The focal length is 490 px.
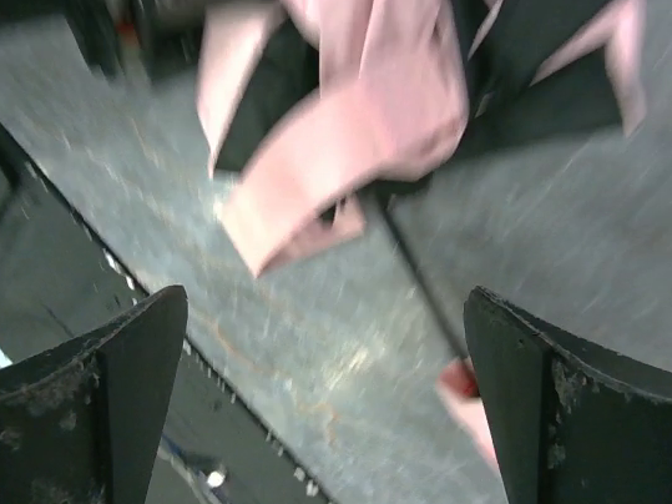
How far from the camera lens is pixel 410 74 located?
167mm

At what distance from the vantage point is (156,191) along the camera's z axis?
11.29 inches

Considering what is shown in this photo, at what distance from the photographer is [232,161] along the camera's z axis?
22.9 centimetres

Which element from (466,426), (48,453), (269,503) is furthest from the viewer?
(269,503)

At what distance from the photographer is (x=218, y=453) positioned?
31.4 centimetres

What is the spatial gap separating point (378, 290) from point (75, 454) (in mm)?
198

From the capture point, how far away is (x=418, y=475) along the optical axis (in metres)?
0.289

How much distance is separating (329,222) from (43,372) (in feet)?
0.579

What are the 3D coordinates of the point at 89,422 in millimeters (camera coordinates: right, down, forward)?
(-46, 31, 90)

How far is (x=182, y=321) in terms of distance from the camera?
147mm

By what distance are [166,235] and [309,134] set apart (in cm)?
15.8

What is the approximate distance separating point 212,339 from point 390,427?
119 millimetres

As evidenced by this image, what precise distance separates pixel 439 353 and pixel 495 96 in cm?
13.7

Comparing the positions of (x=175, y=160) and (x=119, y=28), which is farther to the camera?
(x=175, y=160)

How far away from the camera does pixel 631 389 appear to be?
2.85 inches

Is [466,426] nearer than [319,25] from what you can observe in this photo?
No

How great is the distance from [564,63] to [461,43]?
0.169 ft

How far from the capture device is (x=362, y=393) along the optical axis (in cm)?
28.6

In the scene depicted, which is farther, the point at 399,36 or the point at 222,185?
the point at 222,185

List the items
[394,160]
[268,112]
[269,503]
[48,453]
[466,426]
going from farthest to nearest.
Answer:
[269,503] → [466,426] → [268,112] → [394,160] → [48,453]

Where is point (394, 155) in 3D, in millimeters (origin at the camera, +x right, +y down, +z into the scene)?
(19, -32, 161)

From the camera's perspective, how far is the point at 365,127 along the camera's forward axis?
162 mm

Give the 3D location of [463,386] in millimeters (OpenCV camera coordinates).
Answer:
(66, 70, 256)
